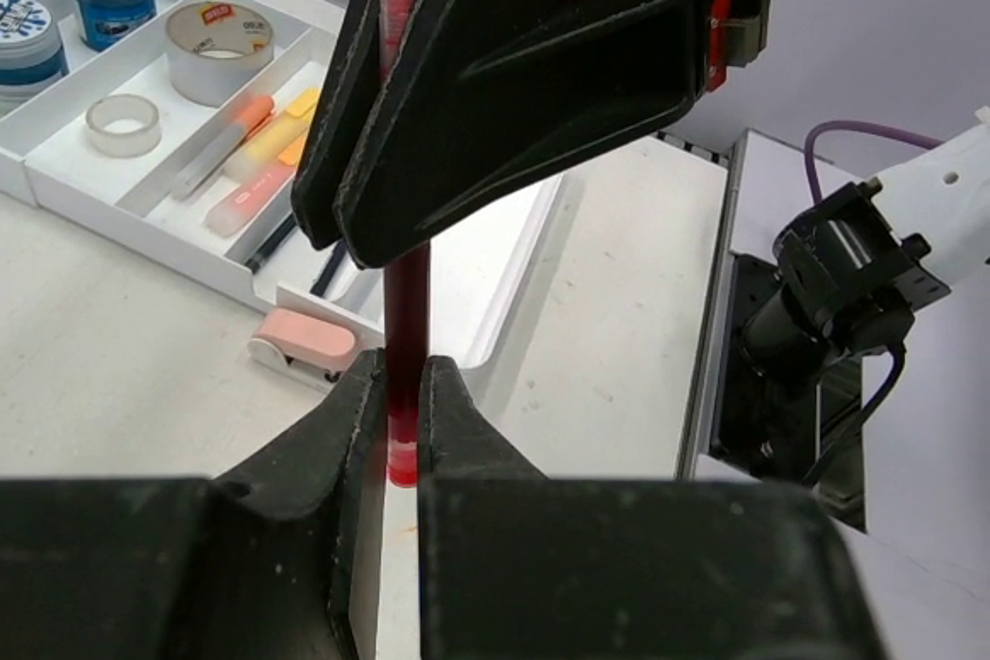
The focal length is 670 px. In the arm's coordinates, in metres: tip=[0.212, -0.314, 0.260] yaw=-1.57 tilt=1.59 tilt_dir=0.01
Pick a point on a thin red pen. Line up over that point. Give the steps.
Thin red pen: at (400, 307)
Going straight down, the gripper lands at: (408, 370)
Error right in the image ≈ -0.006 m
Error up in the image ≈ 0.001 m
Image right, in the arm's axes = (cos(yaw), sin(yaw)) = (cos(-1.57), sin(-1.57)) = (0.001, -1.000)
Image up, in the arm's axes = (-sin(yaw), cos(yaw)) = (1.000, 0.001)
Move = error right · image right + error up · image up = -0.006 · (0.001, -1.000) + 0.001 · (1.000, 0.001) = (0.001, 0.006) m
Goal = tip + move = (0.212, -0.314) + (0.001, 0.006) = (0.213, -0.308) m
Distance to move = √(0.001² + 0.006²) = 0.006 m
Lined up to begin with (within 0.02 m)? 0.006 < 0.02, so yes
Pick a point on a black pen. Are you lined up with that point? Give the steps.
Black pen: at (279, 233)
Going straight down, the gripper lands at: (408, 370)
Error right in the image ≈ -0.063 m
Error up in the image ≈ 0.251 m
Image right, in the arm's axes = (cos(yaw), sin(yaw)) = (cos(-1.57), sin(-1.57)) = (0.001, -1.000)
Image up, in the arm's axes = (-sin(yaw), cos(yaw)) = (1.000, 0.001)
Move = error right · image right + error up · image up = -0.063 · (0.001, -1.000) + 0.251 · (1.000, 0.001) = (0.251, 0.063) m
Goal = tip + move = (0.212, -0.314) + (0.251, 0.063) = (0.463, -0.251) m
Distance to move = √(0.251² + 0.063²) = 0.259 m
Lined up (within 0.02 m)? 0.259 ≥ 0.02, so no
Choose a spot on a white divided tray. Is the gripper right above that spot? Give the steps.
White divided tray: at (140, 220)
Going straight down, the gripper lands at: (408, 370)
Error right in the image ≈ -0.145 m
Error up in the image ≈ 0.219 m
Image right, in the arm's axes = (cos(yaw), sin(yaw)) = (cos(-1.57), sin(-1.57)) = (0.001, -1.000)
Image up, in the arm's axes = (-sin(yaw), cos(yaw)) = (1.000, 0.001)
Move = error right · image right + error up · image up = -0.145 · (0.001, -1.000) + 0.219 · (1.000, 0.001) = (0.219, 0.145) m
Goal = tip + move = (0.212, -0.314) + (0.219, 0.145) = (0.431, -0.169) m
Distance to move = √(0.219² + 0.145²) = 0.263 m
Lined up (within 0.02 m)? 0.263 ≥ 0.02, so no
